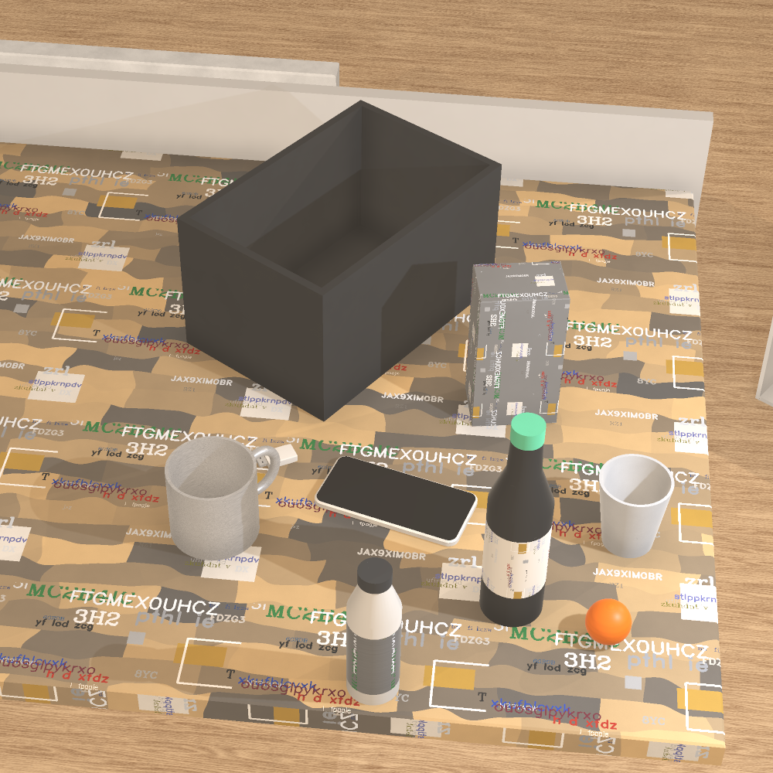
- depth of the cup located at 635,488
(Unit: m) Leave out the unit.
= 1.67
- Tell me the distance between the camera and the bottle located at 518,529. (Unit: m) Leave out the unit.
= 1.51
- Could you estimate how far the plug located at 284,456 is from the camera in m? Leave out the unit.
= 1.75
- What's nearer the camera in this picture, point 387,210 or point 165,588?
= point 165,588
